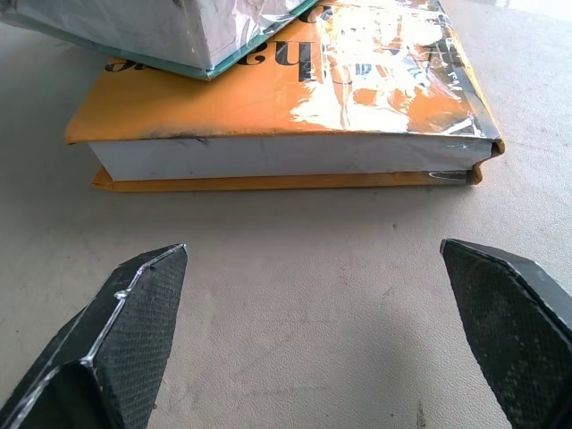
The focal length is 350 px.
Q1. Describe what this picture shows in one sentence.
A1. Two black gripper fingers are spread apart over a pale grey surface, facing a thick orange book with another book-like item in a clear, shiny cover resting on top of it.

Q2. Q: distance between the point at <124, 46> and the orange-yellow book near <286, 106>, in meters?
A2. approx. 0.078 m

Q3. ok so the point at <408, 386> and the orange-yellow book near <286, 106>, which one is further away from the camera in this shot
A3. the orange-yellow book near <286, 106>

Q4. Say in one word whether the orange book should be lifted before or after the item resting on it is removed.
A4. After

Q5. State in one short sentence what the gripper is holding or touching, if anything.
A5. The gripper is open and isn't holding anything.

